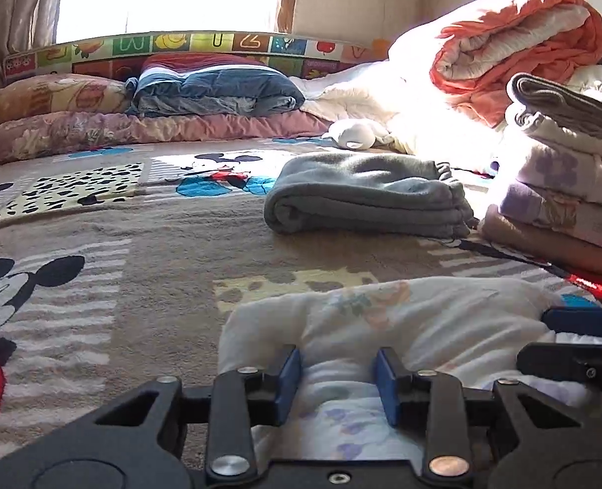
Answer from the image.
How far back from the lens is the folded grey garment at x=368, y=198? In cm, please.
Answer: 37.6 cm.
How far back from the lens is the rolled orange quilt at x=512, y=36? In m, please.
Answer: I'd say 0.675 m.
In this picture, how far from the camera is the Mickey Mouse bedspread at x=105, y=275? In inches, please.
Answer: Its depth is about 11.4 in.
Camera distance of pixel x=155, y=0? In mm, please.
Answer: Estimated at 1224 mm.
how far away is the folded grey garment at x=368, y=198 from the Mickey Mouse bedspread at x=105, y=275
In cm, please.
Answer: roughly 26.5 cm
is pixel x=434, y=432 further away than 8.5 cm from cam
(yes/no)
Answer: No.
